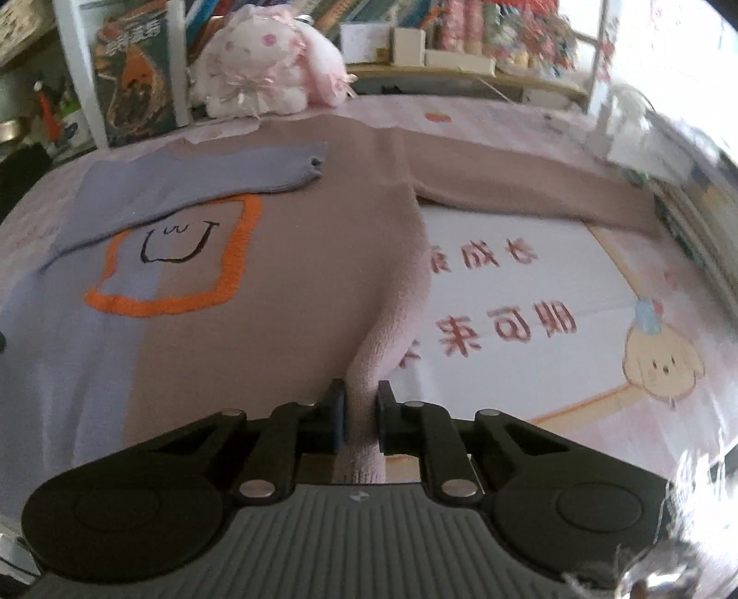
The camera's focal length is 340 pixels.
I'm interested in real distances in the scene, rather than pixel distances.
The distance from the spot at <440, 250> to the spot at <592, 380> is 13.7 cm.
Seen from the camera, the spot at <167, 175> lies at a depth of 30.7 cm.
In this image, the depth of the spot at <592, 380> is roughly 16.9 cm.
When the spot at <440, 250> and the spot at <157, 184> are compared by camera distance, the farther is the spot at <157, 184>.
